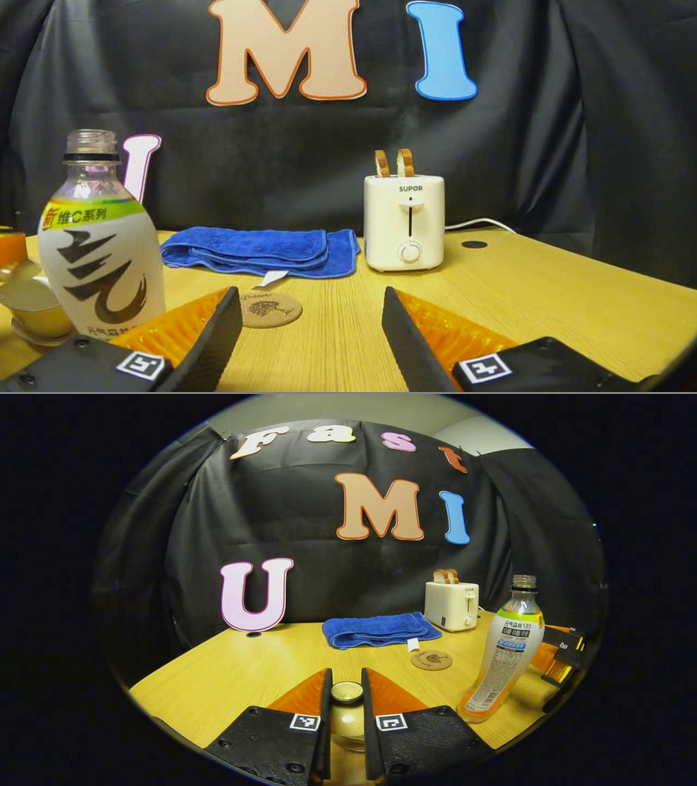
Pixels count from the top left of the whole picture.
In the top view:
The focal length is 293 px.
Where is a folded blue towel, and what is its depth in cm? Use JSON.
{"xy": [259, 250], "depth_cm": 49.1}
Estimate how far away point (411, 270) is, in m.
0.447
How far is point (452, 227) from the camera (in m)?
0.717
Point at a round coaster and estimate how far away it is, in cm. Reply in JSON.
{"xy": [270, 309], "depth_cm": 32.3}
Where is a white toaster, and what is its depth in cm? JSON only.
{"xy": [404, 220], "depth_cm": 42.7}
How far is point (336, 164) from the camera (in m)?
0.726
